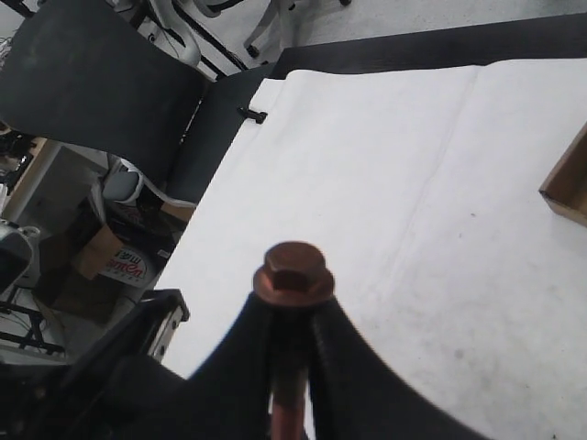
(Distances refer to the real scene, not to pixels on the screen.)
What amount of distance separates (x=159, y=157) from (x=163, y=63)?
315 millimetres

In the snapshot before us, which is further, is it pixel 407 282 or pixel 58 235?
pixel 58 235

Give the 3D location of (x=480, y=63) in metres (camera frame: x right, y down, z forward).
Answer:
(0.209, -0.155, 0.515)

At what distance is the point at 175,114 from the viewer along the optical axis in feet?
5.177

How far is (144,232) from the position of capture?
2074 millimetres

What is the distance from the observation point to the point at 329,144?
2.033ft

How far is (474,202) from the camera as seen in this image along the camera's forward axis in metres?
0.445

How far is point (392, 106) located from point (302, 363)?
0.503m

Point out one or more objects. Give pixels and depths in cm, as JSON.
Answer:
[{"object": "black strip", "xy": [431, 50], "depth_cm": 57.5}]

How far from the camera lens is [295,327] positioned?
0.349ft

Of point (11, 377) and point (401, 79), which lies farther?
point (401, 79)

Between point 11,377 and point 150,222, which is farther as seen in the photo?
point 150,222

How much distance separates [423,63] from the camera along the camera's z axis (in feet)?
1.884

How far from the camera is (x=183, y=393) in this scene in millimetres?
72

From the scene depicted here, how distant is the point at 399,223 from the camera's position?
19.32 inches

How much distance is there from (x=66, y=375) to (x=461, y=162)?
0.411 meters

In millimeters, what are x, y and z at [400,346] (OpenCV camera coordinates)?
(99, 137, 429)

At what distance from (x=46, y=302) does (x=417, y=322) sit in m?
1.977
